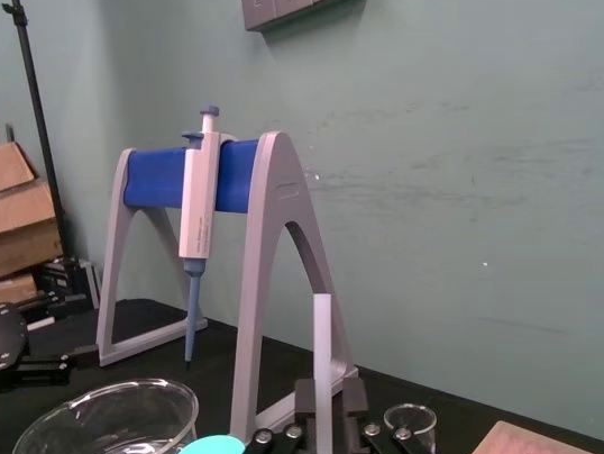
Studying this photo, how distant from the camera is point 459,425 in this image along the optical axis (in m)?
0.39

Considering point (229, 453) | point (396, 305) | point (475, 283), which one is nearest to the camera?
point (229, 453)

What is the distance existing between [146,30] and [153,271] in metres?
0.70

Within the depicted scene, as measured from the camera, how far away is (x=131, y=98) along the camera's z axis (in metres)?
1.23

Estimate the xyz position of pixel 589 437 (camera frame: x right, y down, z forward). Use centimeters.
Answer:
(23.9, 17.5, 36.0)

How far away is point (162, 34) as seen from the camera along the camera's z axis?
1.08 metres

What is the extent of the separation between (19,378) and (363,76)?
0.63m

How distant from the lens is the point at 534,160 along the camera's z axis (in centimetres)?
58.4

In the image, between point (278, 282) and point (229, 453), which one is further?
point (278, 282)

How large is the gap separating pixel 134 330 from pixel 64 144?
47.17 inches

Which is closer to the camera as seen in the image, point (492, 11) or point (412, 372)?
point (492, 11)

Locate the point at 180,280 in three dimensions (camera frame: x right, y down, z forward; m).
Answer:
(-0.184, 0.081, 0.667)

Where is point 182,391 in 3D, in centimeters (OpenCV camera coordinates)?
(-7.4, 10.1, 26.9)

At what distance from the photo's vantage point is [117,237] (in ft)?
1.84

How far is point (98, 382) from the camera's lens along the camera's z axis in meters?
0.53

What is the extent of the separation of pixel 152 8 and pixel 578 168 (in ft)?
3.30

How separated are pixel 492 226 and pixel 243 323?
1.391 ft

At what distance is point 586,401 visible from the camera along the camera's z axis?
0.60 metres

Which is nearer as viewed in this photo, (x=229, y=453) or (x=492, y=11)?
(x=229, y=453)

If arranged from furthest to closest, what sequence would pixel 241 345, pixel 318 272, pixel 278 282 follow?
1. pixel 278 282
2. pixel 318 272
3. pixel 241 345

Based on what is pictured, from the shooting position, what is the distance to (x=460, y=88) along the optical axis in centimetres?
63.1

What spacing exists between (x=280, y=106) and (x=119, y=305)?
482 mm

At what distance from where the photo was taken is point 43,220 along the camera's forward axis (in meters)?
1.61
